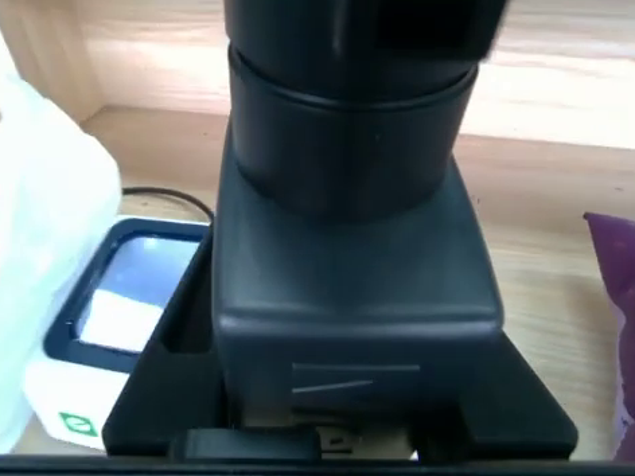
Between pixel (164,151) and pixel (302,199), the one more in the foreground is pixel (302,199).
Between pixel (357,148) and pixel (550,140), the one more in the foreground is pixel (357,148).
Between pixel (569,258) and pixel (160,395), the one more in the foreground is pixel (160,395).
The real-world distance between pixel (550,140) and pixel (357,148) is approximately 17 in.
